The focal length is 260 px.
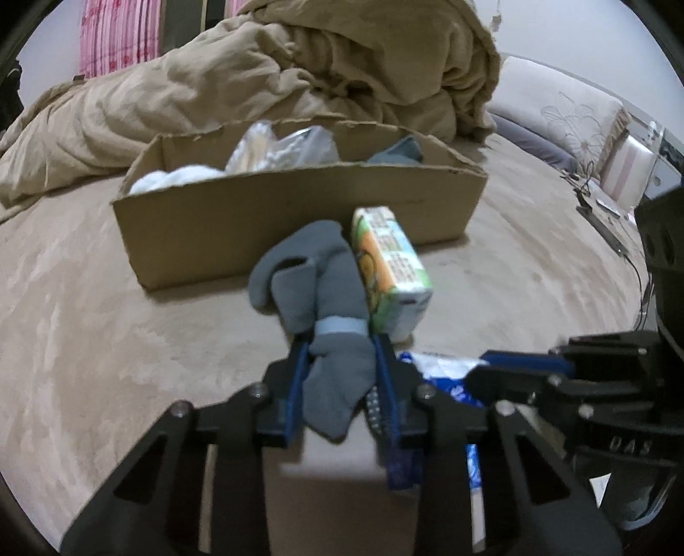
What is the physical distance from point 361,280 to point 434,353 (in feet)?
0.192

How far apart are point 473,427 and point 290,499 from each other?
77 millimetres

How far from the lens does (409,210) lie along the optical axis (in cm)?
16.7

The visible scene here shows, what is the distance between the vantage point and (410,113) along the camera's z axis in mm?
403

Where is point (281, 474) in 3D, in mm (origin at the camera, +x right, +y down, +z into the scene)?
(-25, 82, 85)

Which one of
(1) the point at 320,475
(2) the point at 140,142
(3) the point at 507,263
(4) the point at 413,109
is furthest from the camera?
(4) the point at 413,109

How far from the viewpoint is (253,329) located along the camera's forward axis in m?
0.132

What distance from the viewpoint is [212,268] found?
141 mm

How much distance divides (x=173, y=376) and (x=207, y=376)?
0.019m

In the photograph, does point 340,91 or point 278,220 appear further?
point 340,91

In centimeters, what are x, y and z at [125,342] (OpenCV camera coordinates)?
(-12.1, 3.6, 10.8)

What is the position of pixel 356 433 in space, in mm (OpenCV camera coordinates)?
(7, 70, 103)

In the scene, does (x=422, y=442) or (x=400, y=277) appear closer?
(x=422, y=442)

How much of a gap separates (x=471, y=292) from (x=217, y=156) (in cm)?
23.6

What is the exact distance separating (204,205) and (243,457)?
0.347 ft

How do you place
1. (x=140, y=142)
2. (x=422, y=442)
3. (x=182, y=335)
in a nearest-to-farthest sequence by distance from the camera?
(x=422, y=442) < (x=182, y=335) < (x=140, y=142)

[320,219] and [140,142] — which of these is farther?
[140,142]

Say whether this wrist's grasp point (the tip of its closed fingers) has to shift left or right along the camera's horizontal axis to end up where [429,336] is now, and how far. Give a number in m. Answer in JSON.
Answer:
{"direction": "right", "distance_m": 0.052}

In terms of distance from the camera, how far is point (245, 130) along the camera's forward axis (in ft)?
0.632

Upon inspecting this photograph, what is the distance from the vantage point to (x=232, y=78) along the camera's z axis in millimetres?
246

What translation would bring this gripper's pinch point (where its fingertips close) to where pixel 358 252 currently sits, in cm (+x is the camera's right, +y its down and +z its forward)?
(1.0, -4.8, 0.9)

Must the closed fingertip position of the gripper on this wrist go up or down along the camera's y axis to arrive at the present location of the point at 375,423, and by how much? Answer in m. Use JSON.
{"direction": "down", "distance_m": 0.028}

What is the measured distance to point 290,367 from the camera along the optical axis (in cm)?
9.5

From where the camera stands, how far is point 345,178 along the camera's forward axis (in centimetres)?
12.9

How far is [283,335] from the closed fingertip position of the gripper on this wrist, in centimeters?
3.0

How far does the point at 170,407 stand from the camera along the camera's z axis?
63 mm

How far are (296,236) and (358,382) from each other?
0.078 meters
